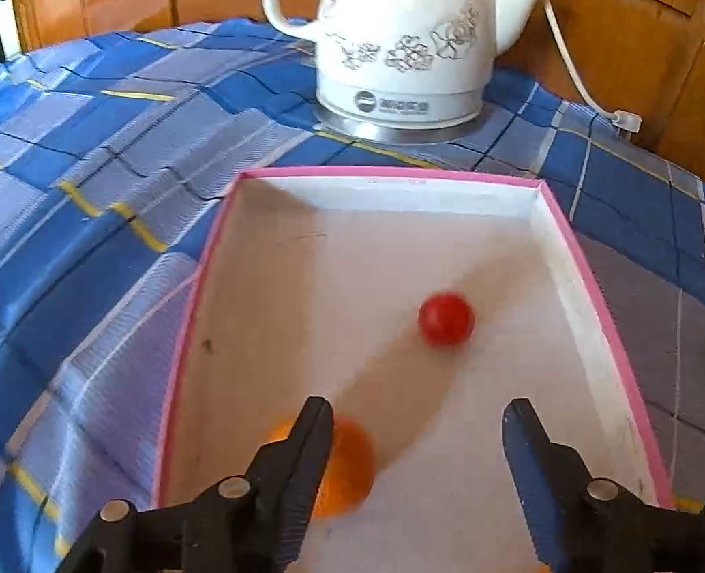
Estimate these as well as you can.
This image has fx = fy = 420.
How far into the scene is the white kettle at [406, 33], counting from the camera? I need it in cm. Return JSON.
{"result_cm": 24.8}
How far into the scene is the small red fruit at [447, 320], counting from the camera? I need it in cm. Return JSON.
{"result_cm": 17.9}
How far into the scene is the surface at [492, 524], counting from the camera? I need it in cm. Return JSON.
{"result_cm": 13.6}
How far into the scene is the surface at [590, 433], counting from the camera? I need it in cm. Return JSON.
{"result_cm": 15.7}
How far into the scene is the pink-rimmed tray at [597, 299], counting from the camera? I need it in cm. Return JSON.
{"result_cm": 17.5}
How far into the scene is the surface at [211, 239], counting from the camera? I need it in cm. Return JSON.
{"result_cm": 19.5}
